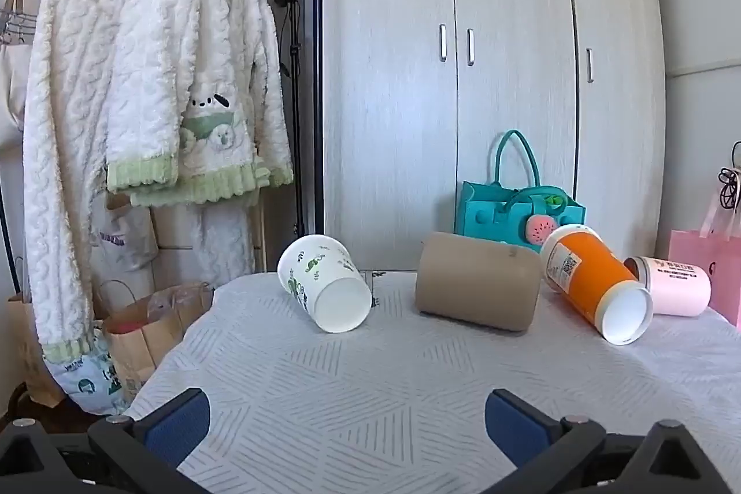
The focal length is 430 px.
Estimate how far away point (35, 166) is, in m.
0.623
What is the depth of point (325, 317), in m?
0.347
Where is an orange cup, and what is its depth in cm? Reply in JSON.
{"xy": [580, 267], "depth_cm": 36.2}
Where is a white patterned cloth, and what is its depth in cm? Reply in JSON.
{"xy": [371, 416], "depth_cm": 24.8}
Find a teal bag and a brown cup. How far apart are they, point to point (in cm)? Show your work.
Teal bag: pixel (489, 212), depth ≈ 85.3 cm
Brown cup: pixel (486, 283), depth ≈ 33.8 cm
Offset in the image plane ≈ 24.7 cm
Depth offset = 85.3 - 33.8 = 51.5 cm
Total distance = √(offset in the image plane² + depth offset²) = √(24.7² + 51.5²) = 57.1 cm
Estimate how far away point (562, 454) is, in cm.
7.4
